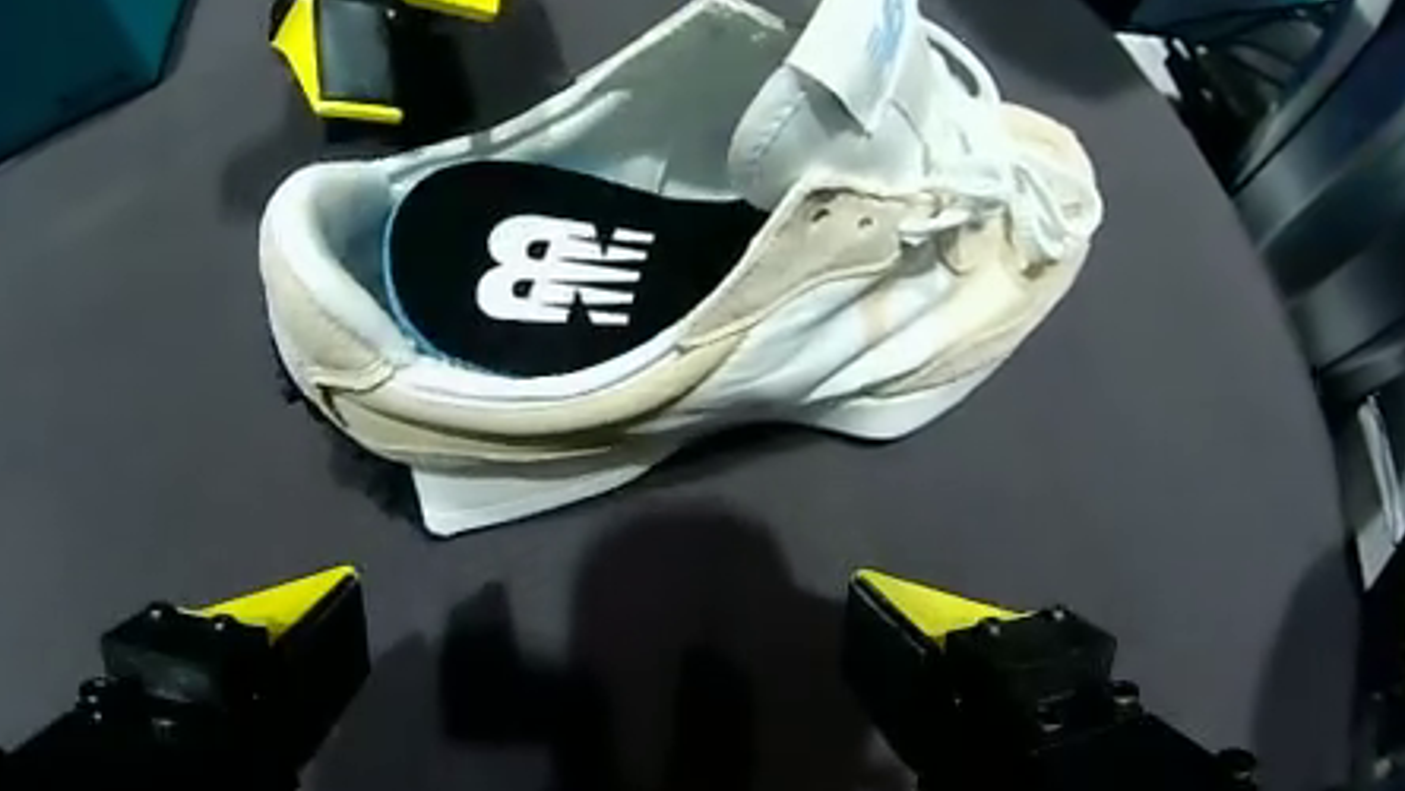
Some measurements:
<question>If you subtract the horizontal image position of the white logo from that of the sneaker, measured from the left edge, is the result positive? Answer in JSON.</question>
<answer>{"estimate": "yes"}</answer>
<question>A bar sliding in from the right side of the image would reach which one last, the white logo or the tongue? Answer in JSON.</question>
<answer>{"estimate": "the white logo"}</answer>
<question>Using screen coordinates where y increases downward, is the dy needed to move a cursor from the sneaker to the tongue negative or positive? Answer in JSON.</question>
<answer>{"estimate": "negative"}</answer>
